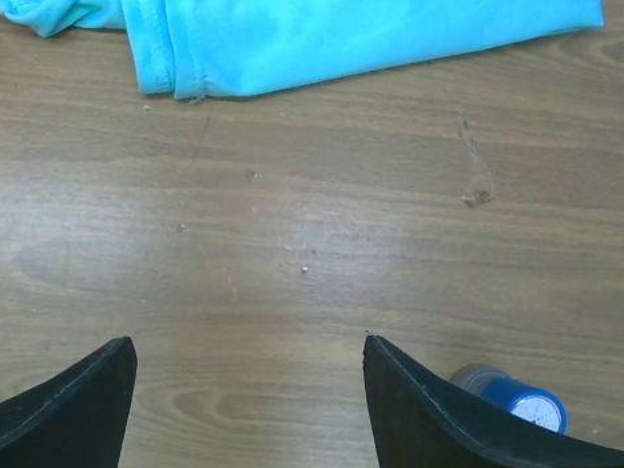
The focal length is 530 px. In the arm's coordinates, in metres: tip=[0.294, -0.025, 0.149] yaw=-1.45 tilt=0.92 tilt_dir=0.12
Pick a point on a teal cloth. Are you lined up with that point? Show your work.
Teal cloth: at (305, 10)
Where the gripper would land if lowered vertically: (255, 327)
Offset right in the image ≈ 0.027 m
Offset up in the image ≈ 0.166 m
Image right, in the arm's axes = (cos(yaw), sin(yaw)) = (cos(-1.45), sin(-1.45)) = (0.121, -0.993)
Image up, in the arm's axes = (-sin(yaw), cos(yaw)) = (0.993, 0.121)
Move = offset right × image right + offset up × image up = 0.027 × (0.121, -0.993) + 0.166 × (0.993, 0.121) = (0.168, -0.007) m
Goal = tip + move = (0.294, -0.025) + (0.168, -0.007) = (0.462, -0.032) m
Distance to move = √(0.168² + (-0.007)²) = 0.168 m
Lined up (within 0.02 m)? 0.168 ≥ 0.02, so no
